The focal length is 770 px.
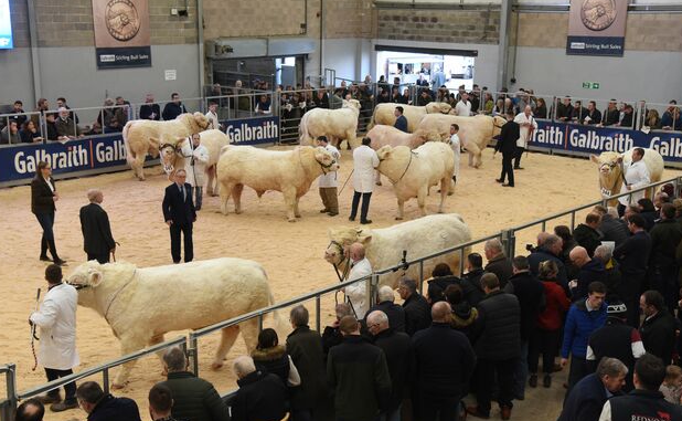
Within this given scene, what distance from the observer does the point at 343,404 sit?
224 inches

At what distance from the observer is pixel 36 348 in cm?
835

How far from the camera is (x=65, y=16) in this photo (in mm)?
19507

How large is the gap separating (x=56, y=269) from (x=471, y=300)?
3697mm

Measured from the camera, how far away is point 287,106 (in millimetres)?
21483

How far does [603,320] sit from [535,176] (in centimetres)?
1207

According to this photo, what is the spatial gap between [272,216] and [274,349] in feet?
30.8

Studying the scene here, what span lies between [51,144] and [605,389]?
47.7ft

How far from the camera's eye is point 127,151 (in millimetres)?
17273

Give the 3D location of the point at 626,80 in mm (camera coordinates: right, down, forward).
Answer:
(8248, -3765, 22121)

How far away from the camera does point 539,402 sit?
7.44m

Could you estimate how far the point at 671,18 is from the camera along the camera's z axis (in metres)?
21.1

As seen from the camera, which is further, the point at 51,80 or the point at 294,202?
the point at 51,80

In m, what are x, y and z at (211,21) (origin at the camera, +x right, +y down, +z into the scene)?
(-3.89, -5.66, 23.04)

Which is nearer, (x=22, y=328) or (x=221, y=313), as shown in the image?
(x=221, y=313)

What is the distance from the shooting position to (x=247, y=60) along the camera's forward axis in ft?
80.1

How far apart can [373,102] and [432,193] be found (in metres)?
8.19

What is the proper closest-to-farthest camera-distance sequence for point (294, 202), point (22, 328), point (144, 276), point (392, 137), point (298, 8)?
point (144, 276) → point (22, 328) → point (294, 202) → point (392, 137) → point (298, 8)

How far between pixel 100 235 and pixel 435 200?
7930 mm

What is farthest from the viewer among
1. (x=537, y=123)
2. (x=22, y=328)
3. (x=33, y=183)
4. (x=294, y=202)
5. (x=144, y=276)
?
(x=537, y=123)

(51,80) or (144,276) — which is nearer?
(144,276)

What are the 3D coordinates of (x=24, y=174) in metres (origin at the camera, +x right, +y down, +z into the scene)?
(-6.79, -0.78, 16.58)

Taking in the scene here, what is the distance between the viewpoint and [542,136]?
70.2ft
